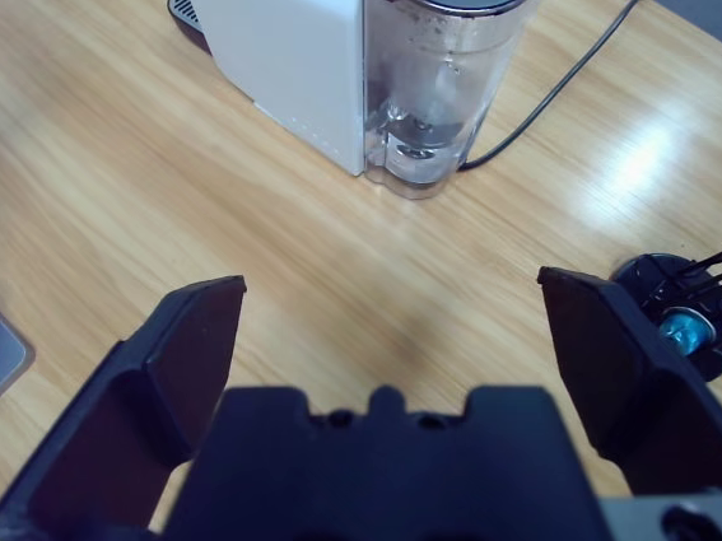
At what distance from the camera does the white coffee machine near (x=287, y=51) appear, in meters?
0.275 m

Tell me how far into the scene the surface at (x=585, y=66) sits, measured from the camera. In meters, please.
0.397 m

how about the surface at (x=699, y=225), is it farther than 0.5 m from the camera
No

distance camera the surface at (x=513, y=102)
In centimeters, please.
37.8 cm

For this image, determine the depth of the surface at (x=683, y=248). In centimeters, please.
32.0 cm

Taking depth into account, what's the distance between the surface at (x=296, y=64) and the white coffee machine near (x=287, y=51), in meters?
0.009 m

